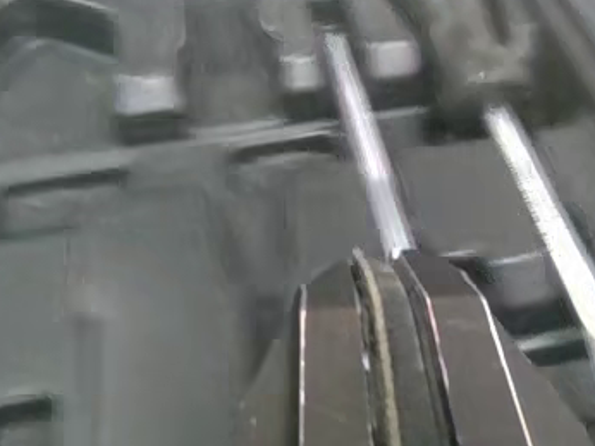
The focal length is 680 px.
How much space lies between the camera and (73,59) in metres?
0.157

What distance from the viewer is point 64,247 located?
0.397 ft

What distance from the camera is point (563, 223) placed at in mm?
112

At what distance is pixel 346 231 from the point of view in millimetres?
115

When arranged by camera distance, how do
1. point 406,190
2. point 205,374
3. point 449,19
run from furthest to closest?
point 449,19, point 406,190, point 205,374

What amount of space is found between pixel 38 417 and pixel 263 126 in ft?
0.230

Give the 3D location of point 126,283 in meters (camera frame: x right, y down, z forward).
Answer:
(-0.027, 0.010, 0.110)

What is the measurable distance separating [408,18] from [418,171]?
0.047 meters

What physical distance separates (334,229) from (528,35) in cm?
6.5

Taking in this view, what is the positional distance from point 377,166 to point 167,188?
39mm

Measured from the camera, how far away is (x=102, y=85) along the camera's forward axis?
0.498 feet

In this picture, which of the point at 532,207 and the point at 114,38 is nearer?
the point at 532,207

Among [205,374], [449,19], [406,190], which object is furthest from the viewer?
[449,19]

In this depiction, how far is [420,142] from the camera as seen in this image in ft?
0.450

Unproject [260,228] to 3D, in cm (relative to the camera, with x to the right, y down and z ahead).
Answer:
(-0.7, 0.1, 12.1)

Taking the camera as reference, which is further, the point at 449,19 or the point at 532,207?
the point at 449,19

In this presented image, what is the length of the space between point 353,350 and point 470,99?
74 millimetres

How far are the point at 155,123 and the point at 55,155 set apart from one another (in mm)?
21

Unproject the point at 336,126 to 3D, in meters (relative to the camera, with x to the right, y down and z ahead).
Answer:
(0.008, -0.020, 0.140)

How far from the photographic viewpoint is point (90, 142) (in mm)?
141

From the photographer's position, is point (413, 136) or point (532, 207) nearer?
point (532, 207)

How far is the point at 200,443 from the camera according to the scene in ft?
0.299

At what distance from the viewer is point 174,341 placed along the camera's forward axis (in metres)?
0.102
